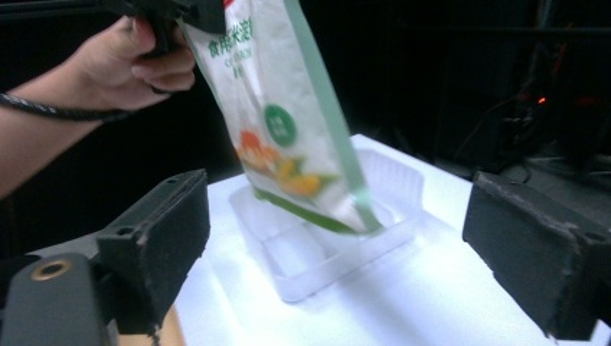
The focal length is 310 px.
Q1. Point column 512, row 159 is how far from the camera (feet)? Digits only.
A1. 5.7

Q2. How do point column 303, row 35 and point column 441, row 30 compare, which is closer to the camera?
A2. point column 303, row 35

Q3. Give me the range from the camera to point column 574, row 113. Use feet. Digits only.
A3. 5.8

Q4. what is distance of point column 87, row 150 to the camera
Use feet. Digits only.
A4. 4.1

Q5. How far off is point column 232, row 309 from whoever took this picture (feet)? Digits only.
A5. 1.2

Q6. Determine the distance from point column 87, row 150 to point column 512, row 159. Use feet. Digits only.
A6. 6.8

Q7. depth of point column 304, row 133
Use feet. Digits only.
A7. 0.6

